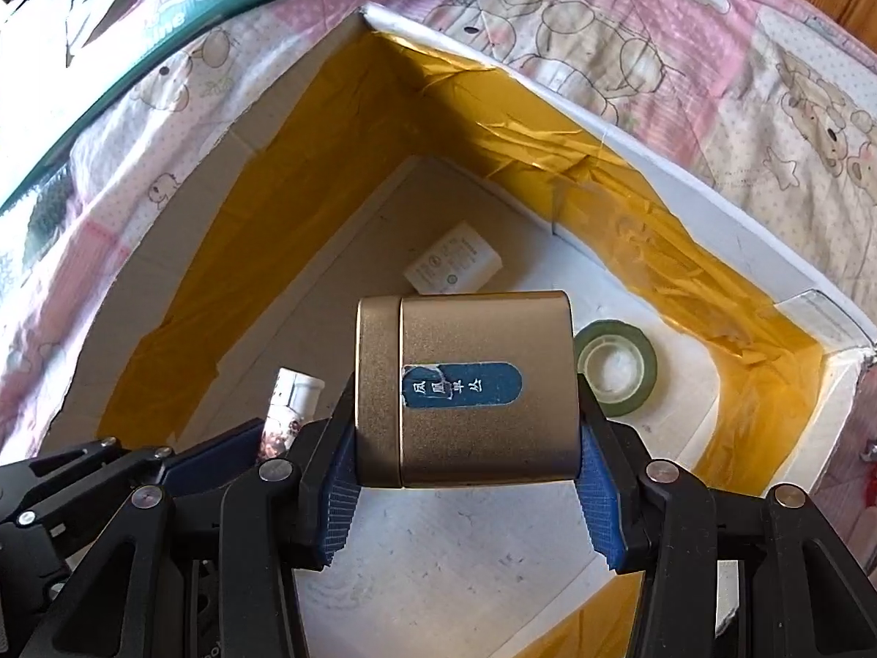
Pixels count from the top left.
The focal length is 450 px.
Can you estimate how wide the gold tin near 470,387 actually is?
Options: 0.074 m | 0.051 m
0.051 m
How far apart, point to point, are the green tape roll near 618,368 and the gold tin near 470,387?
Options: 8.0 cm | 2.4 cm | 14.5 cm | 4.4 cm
14.5 cm
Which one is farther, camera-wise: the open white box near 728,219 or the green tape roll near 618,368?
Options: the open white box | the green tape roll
the green tape roll
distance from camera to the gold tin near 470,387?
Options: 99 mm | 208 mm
99 mm
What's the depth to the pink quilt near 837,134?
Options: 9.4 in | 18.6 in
9.4 in
